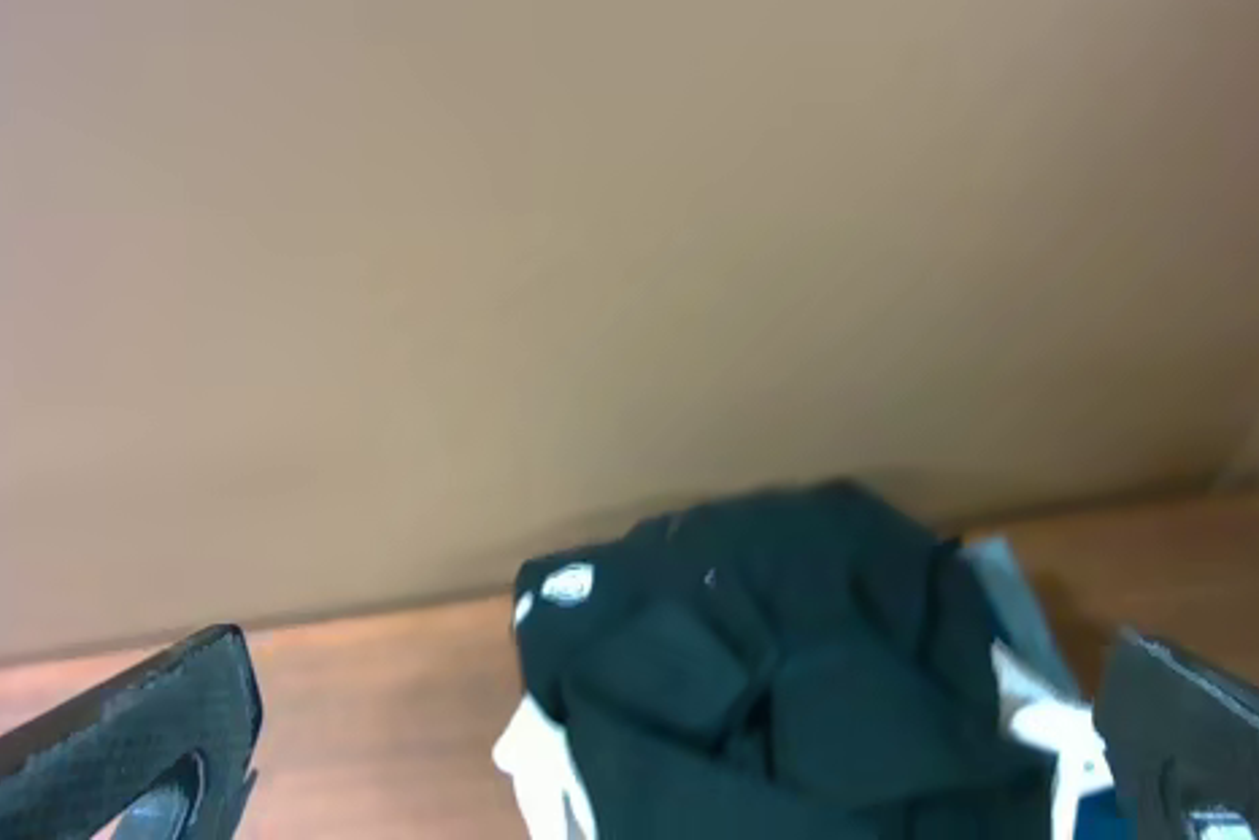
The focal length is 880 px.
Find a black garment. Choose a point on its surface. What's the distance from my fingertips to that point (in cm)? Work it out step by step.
Where the fingertips would meet: at (694, 673), depth ≈ 9.5 cm
Black garment: at (763, 676), depth ≈ 35.7 cm
Ahead = object depth - fingertip depth = 35.7 - 9.5 = 26.2 cm
Right of the fingertips ≈ 2.7 cm
Down from the fingertips ≈ 9.8 cm
Total distance = sqrt(ahead^2 + right^2 + down^2) = sqrt(26.2^2 + 2.7^2 + 9.8^2) = 28.1 cm
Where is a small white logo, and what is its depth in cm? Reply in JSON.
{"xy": [563, 592], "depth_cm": 39.5}
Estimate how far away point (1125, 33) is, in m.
0.36
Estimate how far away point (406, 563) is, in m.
0.54
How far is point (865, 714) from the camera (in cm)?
34.5
